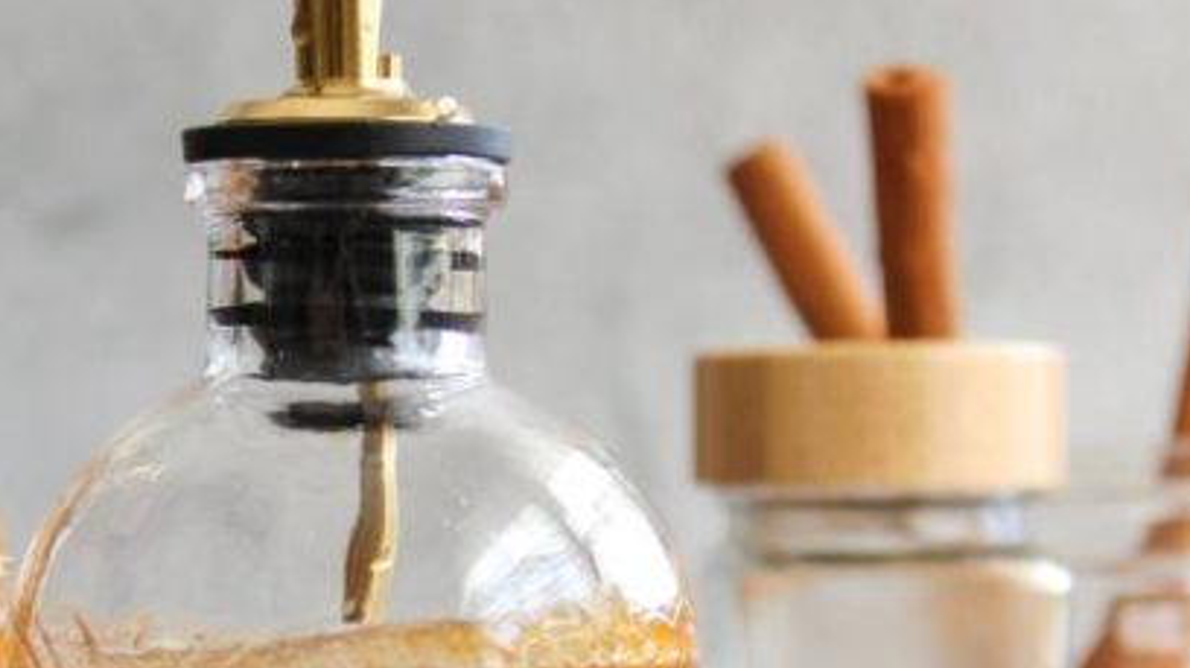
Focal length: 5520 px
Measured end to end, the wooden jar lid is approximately five centimetres.
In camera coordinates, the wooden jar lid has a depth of seventy-six centimetres.
